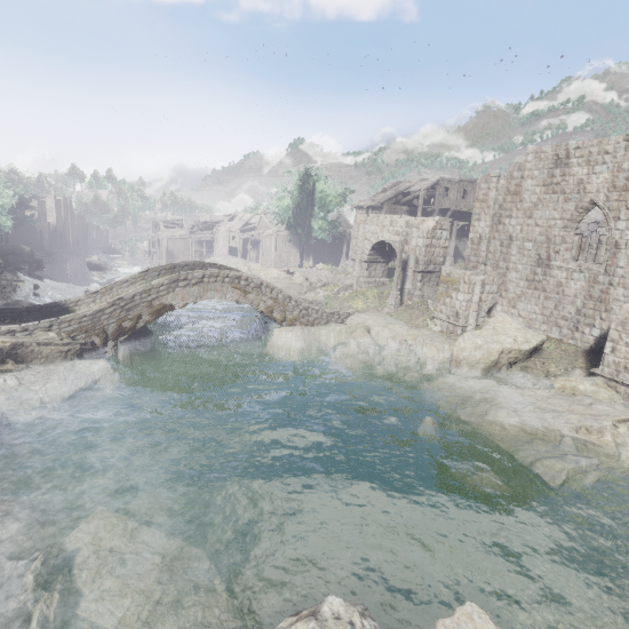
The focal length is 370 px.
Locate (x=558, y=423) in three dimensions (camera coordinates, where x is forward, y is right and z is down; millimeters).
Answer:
(12655, 8037, 3598)

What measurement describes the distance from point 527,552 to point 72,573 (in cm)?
1018

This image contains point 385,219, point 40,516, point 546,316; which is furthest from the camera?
point 385,219

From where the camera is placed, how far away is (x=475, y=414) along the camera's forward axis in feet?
46.3

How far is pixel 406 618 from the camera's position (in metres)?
7.60

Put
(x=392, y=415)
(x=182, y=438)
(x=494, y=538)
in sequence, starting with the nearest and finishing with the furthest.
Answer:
1. (x=494, y=538)
2. (x=182, y=438)
3. (x=392, y=415)

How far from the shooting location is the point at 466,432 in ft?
45.3

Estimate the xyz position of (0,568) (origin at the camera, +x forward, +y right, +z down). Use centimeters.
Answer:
(652, -574, 464)

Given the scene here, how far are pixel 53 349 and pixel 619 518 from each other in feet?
65.5

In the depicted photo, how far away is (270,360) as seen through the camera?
20.6 metres

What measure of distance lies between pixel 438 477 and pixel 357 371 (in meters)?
7.94

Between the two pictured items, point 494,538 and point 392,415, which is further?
point 392,415

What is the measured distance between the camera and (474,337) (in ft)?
58.0

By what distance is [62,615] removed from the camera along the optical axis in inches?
261

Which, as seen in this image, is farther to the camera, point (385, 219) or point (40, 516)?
point (385, 219)

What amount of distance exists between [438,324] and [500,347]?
19.4ft

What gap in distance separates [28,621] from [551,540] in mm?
11277

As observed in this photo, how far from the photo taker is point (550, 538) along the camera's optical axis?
9583 millimetres

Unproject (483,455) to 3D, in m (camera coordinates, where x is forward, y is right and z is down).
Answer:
(12.42, 5.48, 4.61)

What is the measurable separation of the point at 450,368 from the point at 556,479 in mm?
7330

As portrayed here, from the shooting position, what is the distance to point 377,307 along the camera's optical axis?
89.2ft

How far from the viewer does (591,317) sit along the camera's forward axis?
18144 mm
